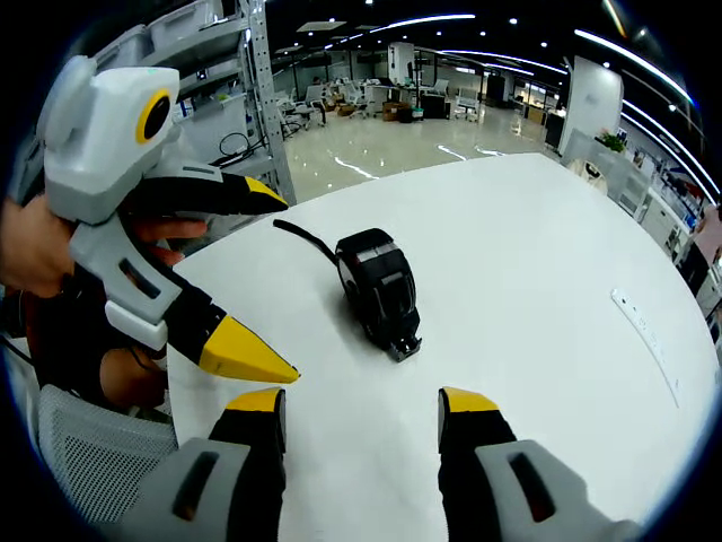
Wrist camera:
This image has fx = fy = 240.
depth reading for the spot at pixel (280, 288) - 260 millimetres
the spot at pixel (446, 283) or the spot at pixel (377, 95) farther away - the spot at pixel (377, 95)
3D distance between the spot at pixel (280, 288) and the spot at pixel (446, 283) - 185 millimetres
